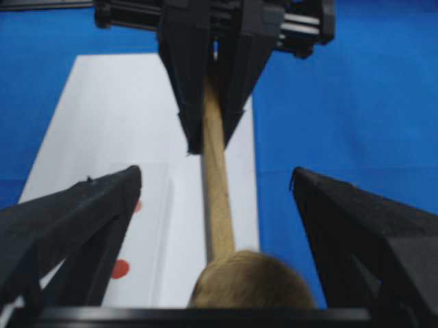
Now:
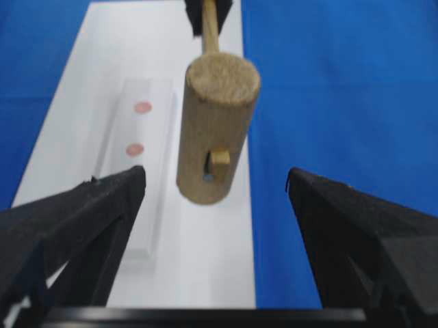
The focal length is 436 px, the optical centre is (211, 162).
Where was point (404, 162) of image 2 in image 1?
out of view
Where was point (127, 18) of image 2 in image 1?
[120, 76]
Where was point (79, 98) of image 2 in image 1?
[58, 183]
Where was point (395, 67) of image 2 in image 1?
[435, 146]
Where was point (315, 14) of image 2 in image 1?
[337, 73]
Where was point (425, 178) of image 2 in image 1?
out of view
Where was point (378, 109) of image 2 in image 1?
[420, 204]
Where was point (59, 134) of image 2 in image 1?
hidden
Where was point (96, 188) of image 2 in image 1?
on the gripper
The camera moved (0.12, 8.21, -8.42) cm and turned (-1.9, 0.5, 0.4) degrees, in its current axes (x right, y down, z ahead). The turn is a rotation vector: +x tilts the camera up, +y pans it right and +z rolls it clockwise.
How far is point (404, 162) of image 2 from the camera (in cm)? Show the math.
Same point in image 1: out of view, so can't triangulate
Estimated depth: about 42.6 cm
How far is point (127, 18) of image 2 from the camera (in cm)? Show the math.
Same point in image 1: (120, 76)
Lens distortion: small
Without the rotation = (120, 76) rotated by (1.9, -0.5, -0.4) degrees = (115, 61)
Shift in y = 61 - 18 = 43 px
Pixels from centre = 61 - 162 = -101 px
Depth = (focal length * move down - pixels from centre * move ahead) / shift = (436 * 8.21 - (-101) * (-8.42)) / 43 = (3579.56 - 850.42) / 43 = 2729.14 / 43 = 63.5 cm
